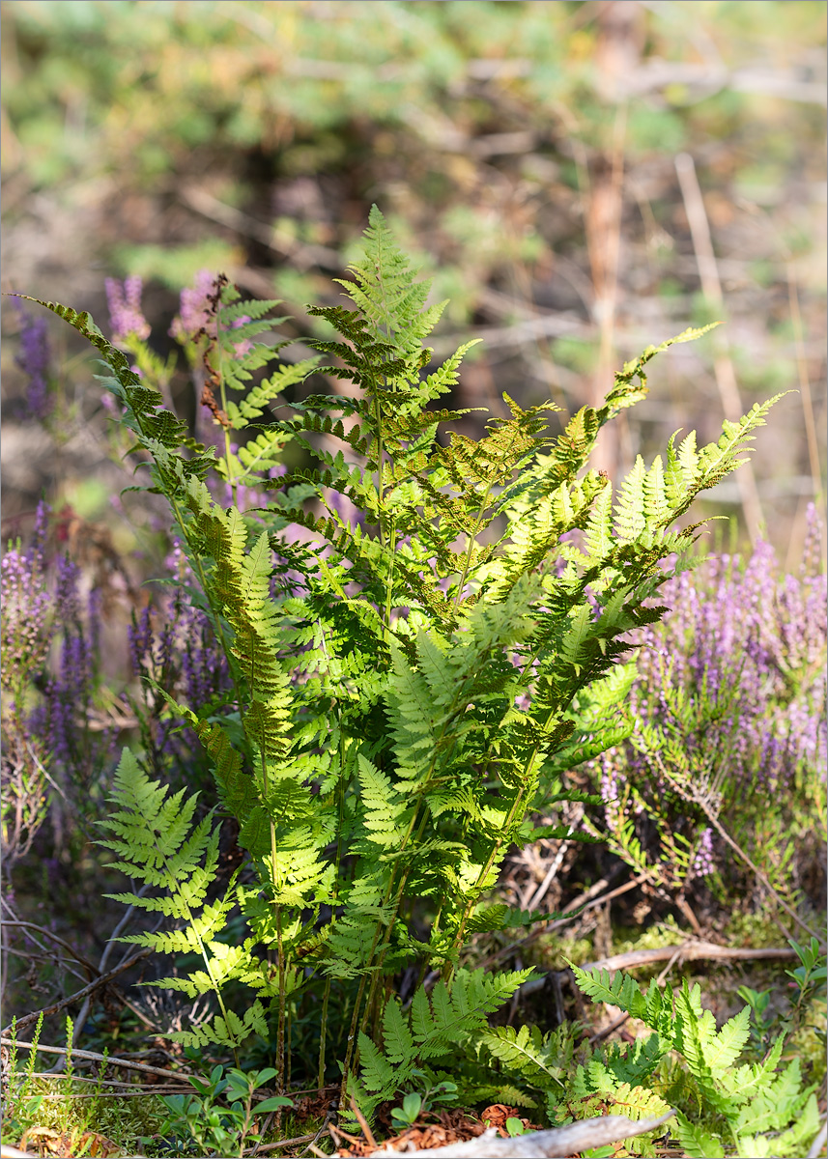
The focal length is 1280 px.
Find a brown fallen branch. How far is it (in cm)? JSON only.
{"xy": [666, 956], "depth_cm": 87.3}
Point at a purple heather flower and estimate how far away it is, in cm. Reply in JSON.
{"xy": [35, 360], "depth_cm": 120.0}
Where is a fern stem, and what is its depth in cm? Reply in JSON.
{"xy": [223, 398], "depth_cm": 80.0}
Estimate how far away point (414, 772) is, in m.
0.667
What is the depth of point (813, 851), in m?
0.974
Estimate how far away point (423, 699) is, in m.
0.659
